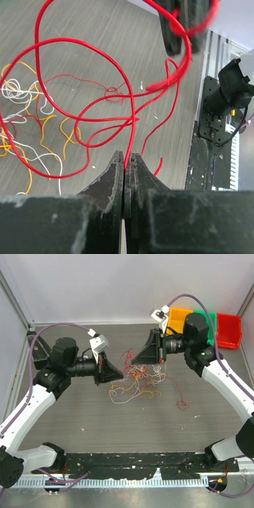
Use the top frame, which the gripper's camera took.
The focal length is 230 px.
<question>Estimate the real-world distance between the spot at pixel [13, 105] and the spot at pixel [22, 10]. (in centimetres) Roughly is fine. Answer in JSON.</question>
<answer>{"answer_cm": 26}</answer>
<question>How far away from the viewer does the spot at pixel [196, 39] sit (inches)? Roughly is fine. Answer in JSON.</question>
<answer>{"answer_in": 4}</answer>
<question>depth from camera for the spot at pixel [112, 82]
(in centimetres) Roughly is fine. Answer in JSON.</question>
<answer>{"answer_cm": 53}</answer>
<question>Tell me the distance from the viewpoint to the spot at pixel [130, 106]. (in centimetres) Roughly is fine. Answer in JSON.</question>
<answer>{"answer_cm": 52}</answer>
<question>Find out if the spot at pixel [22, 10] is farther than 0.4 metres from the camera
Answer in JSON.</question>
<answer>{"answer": true}</answer>
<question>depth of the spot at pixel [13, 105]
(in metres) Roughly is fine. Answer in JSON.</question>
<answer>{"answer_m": 0.44}</answer>
